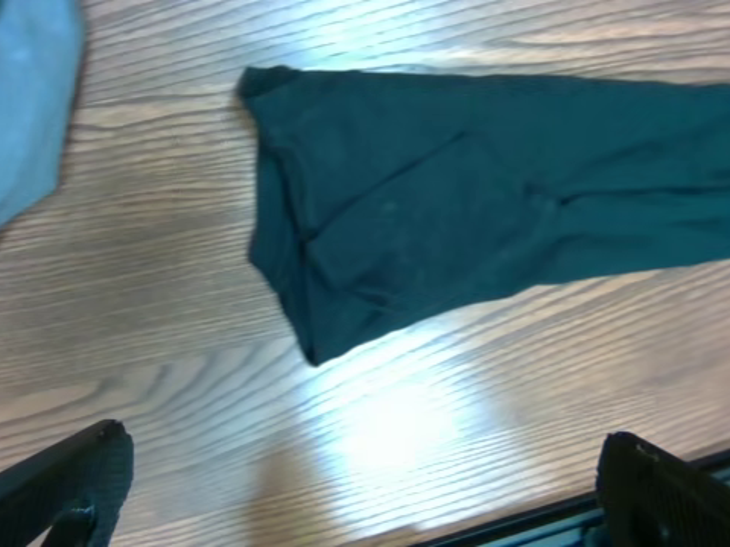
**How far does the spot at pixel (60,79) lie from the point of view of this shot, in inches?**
Maybe 9.4 inches.

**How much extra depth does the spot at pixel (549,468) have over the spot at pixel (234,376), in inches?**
Something like 3.0 inches.

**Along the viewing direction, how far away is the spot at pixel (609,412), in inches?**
Approximately 16.0 inches.

